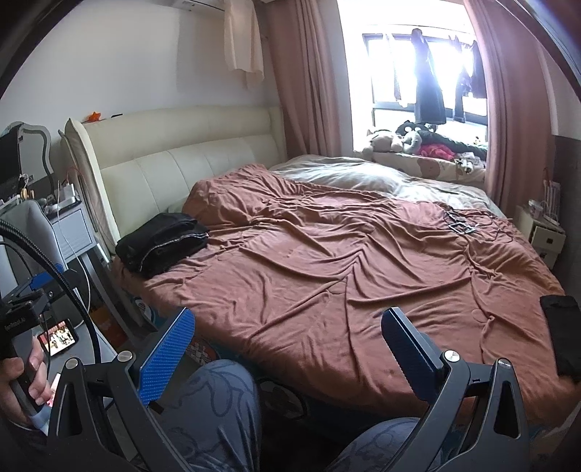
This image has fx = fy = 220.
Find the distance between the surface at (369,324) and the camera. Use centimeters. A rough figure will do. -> ~39 cm
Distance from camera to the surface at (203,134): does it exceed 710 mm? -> yes
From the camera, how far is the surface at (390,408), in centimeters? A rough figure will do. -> ~26 cm
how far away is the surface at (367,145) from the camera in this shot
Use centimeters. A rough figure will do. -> ~147 cm
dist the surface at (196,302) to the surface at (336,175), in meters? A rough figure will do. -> ~0.89 m
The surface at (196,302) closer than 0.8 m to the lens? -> yes
